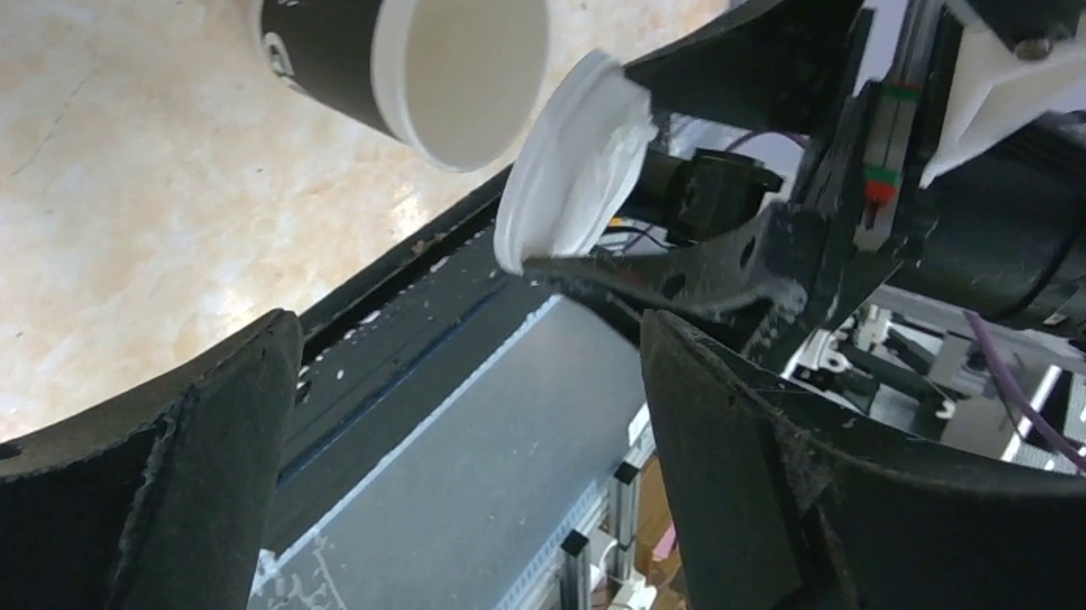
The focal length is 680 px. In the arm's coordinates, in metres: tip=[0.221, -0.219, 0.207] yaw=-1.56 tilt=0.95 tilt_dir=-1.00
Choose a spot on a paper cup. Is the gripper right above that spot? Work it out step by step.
Paper cup: pixel (326, 25)
Where the gripper would land: (92, 155)
Offset right in the image ≈ 0.068 m
Offset up in the image ≈ 0.048 m
Image right, in the arm's axes = (cos(yaw), sin(yaw)) = (cos(-1.56), sin(-1.56)) = (0.011, -1.000)
Image up, in the arm's axes = (-sin(yaw), cos(yaw)) = (1.000, 0.011)
Move = offset right × image right + offset up × image up = 0.068 × (0.011, -1.000) + 0.048 × (1.000, 0.011) = (0.049, -0.067) m
Goal = tip + move = (0.221, -0.219) + (0.049, -0.067) = (0.270, -0.286) m
Length of the move = √(0.049² + (-0.067)²) = 0.083 m
Lined up (within 0.02 m)? 0.083 ≥ 0.02, so no
